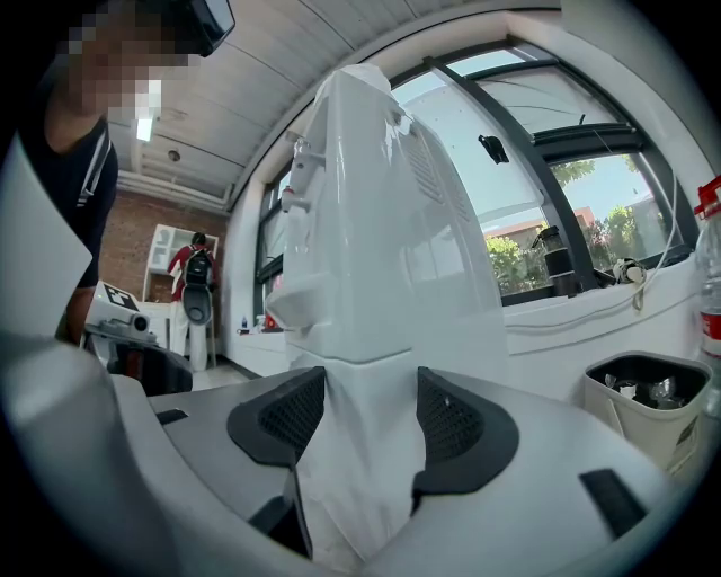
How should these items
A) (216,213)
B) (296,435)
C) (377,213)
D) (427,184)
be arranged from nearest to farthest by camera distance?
(296,435) < (377,213) < (427,184) < (216,213)

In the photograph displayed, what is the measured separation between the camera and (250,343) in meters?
1.189

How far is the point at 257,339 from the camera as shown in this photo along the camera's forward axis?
109.7cm

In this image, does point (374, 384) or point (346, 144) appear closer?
point (374, 384)

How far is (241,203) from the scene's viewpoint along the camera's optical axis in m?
2.067

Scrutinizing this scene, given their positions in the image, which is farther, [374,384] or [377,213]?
[377,213]

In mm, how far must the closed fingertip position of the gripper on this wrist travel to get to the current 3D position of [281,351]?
954

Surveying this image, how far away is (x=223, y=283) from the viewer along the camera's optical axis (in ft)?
6.788

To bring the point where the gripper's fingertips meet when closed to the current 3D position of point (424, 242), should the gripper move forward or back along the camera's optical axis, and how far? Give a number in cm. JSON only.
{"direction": "forward", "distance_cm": 2.0}

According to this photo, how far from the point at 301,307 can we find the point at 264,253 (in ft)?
7.365

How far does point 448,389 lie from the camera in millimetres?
65

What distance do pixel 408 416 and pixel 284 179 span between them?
2811 mm

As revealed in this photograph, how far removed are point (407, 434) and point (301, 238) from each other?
338 mm

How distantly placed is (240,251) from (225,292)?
0.610 m

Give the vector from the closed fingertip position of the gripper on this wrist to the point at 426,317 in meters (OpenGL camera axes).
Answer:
(0.047, 0.033, -0.007)

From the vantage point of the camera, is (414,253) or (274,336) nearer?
(414,253)

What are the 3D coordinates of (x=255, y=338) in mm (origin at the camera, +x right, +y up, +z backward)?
(-859, -385, -1133)

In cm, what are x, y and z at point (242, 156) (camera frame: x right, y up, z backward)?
(-188.8, 198.9, -184.2)

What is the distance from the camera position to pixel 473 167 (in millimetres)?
676

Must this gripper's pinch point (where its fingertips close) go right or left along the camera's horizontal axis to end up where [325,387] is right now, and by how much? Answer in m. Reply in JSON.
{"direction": "left", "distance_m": 0.021}

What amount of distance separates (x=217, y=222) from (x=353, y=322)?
3747 mm

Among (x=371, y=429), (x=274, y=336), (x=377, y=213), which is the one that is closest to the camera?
(x=371, y=429)

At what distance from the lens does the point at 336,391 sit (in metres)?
0.096

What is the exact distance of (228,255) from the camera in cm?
209.5

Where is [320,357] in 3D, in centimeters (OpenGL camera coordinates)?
(-3.1, -4.6, -10.5)

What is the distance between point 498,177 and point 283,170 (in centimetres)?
259.3

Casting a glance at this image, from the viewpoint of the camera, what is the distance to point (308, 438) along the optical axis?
0.232 ft
